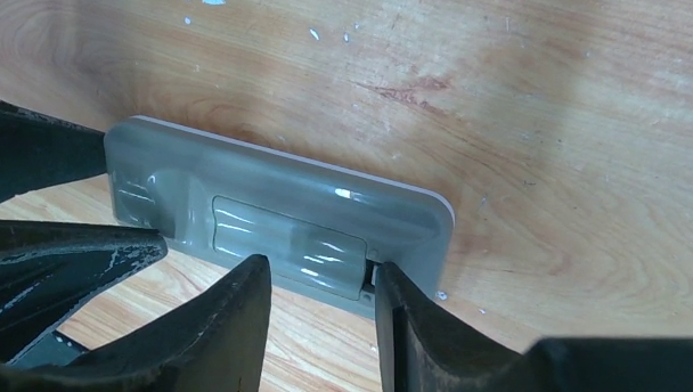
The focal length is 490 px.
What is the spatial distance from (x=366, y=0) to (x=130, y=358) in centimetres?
11.4

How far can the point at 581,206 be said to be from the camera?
14.1 cm

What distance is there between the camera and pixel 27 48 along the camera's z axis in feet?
0.672

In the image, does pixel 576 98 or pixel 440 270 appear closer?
pixel 576 98

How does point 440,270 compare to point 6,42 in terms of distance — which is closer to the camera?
point 440,270

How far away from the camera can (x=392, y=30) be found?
14.3 centimetres

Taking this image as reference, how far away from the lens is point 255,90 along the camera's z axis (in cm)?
16.9

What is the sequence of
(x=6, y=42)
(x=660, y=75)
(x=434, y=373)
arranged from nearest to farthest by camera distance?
(x=434, y=373), (x=660, y=75), (x=6, y=42)

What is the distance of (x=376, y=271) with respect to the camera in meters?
0.147

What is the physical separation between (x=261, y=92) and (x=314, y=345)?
0.351 ft

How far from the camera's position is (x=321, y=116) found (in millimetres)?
163

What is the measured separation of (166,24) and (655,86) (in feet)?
0.503

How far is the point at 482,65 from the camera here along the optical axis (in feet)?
0.451

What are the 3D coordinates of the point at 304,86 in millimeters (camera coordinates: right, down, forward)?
(-14, -36, 161)

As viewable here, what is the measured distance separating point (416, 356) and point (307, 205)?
84 mm

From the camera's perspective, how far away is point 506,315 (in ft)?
0.540

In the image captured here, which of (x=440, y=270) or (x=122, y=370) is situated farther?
(x=440, y=270)

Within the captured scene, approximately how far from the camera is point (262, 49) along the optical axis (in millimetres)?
162

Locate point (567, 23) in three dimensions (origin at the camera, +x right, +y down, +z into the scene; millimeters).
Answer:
(56, -44, 126)

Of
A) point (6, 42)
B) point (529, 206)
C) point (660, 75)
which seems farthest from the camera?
point (6, 42)

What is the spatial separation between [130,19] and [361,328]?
145mm

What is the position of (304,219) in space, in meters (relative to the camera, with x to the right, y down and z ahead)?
(-0.013, 0.007, 0.154)

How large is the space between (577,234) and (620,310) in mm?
29
